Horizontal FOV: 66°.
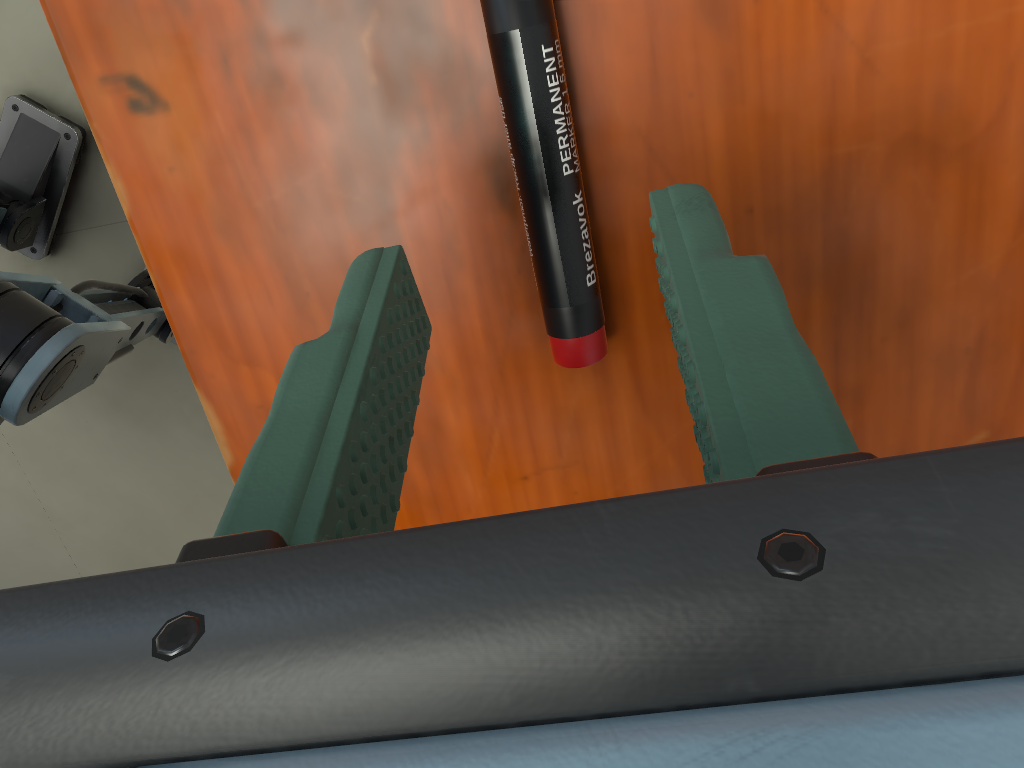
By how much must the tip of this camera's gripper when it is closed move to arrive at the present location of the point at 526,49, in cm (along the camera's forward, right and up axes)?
(2.3, -0.1, 5.1)

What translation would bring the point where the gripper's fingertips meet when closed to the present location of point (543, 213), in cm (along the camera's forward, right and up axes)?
(4.0, 0.4, 1.8)

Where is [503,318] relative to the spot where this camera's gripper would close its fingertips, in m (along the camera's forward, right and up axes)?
(0.070, -0.007, -0.005)

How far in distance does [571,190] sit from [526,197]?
0.036 ft

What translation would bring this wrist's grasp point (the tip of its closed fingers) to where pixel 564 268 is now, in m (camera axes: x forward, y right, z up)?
(0.045, 0.009, 0.006)

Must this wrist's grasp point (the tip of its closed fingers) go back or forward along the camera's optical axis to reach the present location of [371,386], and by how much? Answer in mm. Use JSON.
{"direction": "back", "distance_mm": 32}

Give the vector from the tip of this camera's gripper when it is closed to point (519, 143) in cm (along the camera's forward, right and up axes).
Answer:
(3.4, -0.2, 3.3)

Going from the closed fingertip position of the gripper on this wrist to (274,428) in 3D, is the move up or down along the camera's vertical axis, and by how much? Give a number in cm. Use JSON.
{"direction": "down", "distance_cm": 2.9}

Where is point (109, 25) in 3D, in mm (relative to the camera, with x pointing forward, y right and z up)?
(194, -99, 88)

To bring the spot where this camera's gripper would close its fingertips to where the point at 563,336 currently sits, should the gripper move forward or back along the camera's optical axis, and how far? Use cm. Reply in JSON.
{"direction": "forward", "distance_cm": 5.5}

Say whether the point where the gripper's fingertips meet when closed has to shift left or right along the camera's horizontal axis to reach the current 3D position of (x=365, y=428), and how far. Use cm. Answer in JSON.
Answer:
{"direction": "left", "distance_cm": 2.5}

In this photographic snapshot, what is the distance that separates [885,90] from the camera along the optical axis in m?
0.19

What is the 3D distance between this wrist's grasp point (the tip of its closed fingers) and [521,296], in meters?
0.07

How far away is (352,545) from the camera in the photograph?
70 mm

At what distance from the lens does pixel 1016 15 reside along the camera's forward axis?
7.06 inches

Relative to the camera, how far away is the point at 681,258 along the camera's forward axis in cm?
12.0

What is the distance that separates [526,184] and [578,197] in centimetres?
1.3

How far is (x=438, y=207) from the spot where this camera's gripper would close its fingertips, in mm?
66

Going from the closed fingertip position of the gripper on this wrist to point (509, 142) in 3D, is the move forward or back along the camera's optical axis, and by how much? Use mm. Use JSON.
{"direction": "forward", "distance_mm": 37}

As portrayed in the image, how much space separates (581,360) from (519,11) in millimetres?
85
